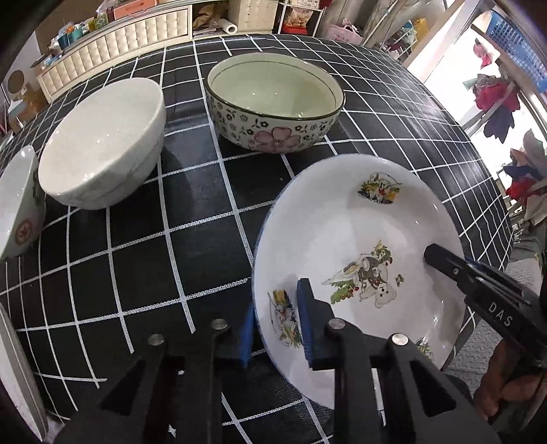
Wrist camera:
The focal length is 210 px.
farther from camera: point (140, 310) or point (375, 249)? Point (375, 249)
Point (202, 216) — depth? Roughly is fine. 14 centimetres
Find the depth of point (434, 299). Roughly is fine. 13 centimetres
